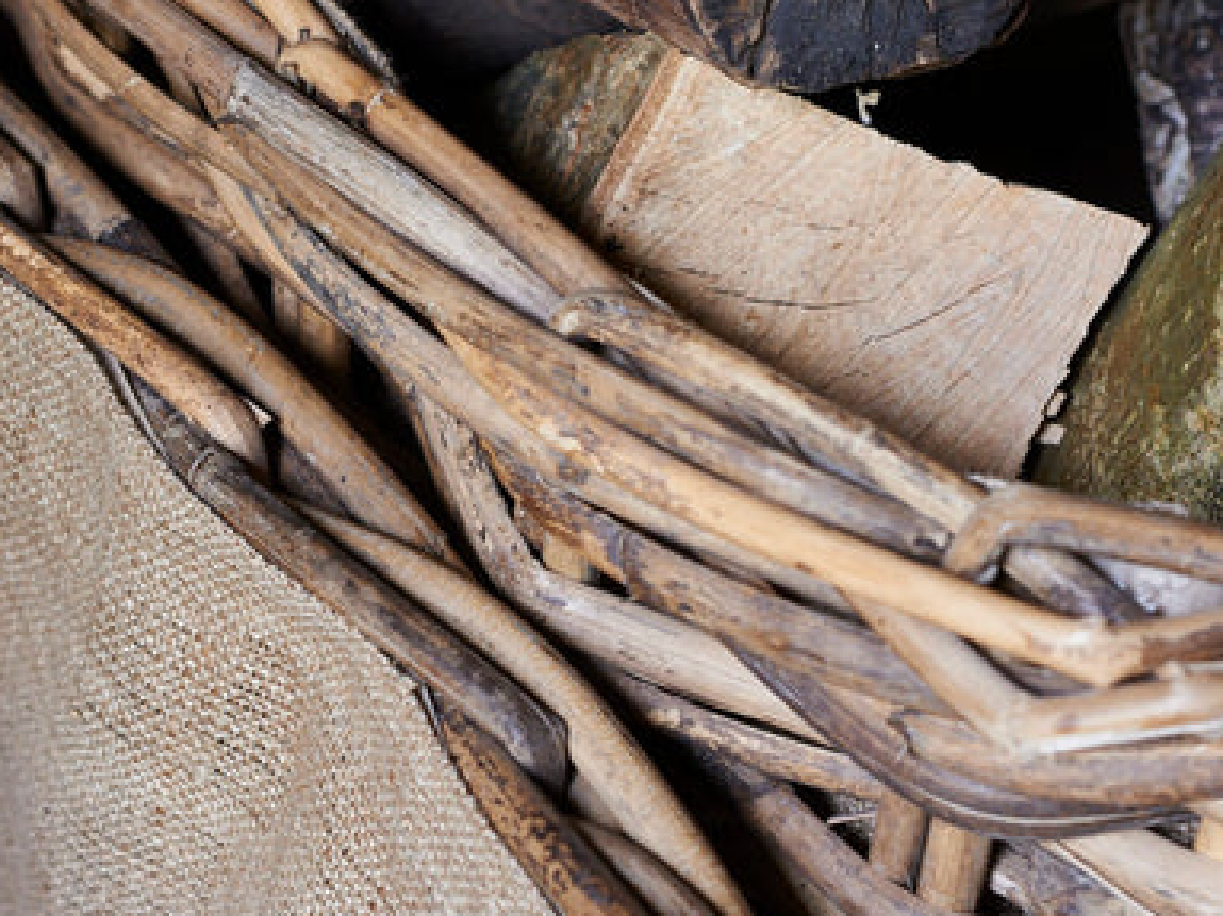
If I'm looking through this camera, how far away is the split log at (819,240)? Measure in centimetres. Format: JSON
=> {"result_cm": 68}
